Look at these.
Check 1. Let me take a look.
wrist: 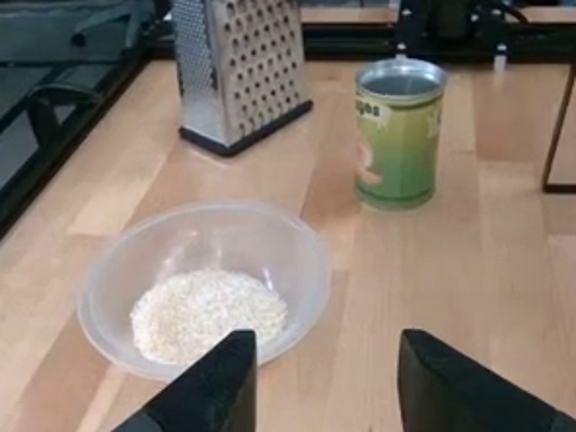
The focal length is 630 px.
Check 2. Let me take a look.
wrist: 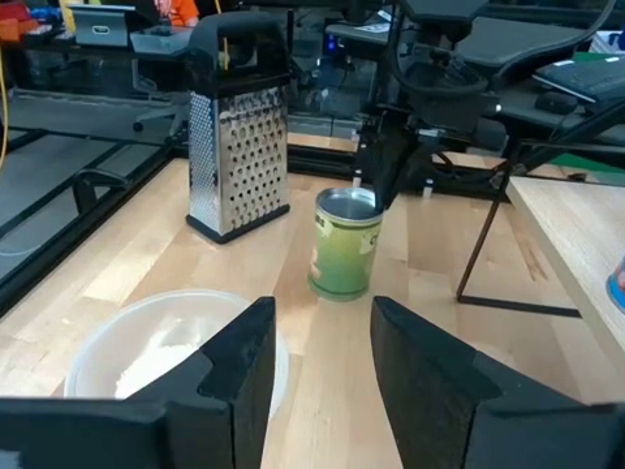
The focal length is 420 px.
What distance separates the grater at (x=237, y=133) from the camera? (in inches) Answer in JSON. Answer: {"answer_in": 18.2}
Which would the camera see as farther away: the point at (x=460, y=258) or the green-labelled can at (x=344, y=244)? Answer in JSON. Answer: {"answer": "point at (x=460, y=258)"}
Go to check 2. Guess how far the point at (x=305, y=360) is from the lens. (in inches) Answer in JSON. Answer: {"answer_in": 14.6}
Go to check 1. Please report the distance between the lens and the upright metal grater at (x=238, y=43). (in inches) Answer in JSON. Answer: {"answer_in": 22.0}
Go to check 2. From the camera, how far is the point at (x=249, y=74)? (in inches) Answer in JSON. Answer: {"answer_in": 17.8}
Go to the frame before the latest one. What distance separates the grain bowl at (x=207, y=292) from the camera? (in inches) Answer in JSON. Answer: {"answer_in": 16.9}
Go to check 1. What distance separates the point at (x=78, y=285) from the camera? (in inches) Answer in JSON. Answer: {"answer_in": 18.2}
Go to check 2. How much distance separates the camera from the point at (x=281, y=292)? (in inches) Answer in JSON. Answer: {"answer_in": 17.5}
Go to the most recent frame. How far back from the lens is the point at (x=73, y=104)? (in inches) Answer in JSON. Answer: {"answer_in": 133.8}
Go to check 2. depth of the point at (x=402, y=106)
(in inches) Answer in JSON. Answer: {"answer_in": 14.8}
